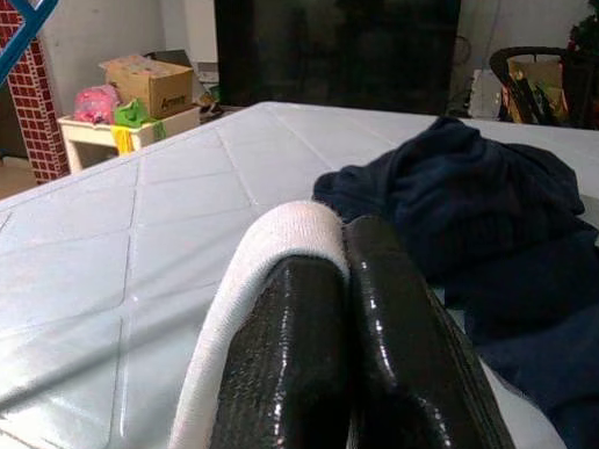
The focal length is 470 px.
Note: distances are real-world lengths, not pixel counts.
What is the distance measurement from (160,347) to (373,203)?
14.6 centimetres

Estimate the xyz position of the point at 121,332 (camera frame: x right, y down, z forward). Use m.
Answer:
(-0.103, 0.062, 0.274)

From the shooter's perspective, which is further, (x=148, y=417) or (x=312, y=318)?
(x=148, y=417)

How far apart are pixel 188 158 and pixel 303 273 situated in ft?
1.66

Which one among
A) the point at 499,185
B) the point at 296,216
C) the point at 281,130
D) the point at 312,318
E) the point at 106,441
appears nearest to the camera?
the point at 312,318

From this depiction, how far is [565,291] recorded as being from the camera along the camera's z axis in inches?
9.95

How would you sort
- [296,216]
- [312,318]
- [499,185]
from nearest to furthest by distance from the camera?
[312,318], [296,216], [499,185]

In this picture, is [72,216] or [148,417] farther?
[72,216]

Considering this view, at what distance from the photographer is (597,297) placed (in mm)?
250

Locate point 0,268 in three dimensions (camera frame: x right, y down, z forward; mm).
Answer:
(-208, 31, 329)

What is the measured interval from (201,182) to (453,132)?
0.879ft

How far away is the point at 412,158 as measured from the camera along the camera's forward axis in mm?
288

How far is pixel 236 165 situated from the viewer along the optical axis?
1.752 ft

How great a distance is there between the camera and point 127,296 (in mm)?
305

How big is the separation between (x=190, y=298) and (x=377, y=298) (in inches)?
9.91

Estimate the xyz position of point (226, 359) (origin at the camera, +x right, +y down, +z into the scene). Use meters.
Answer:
(-0.010, 0.019, 0.067)

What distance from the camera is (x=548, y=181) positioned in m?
0.33

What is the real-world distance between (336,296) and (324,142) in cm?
56.5

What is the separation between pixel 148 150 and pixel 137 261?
269 millimetres

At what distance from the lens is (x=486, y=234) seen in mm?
272

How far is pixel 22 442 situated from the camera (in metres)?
0.21

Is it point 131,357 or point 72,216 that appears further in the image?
point 72,216

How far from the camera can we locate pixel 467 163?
280 mm
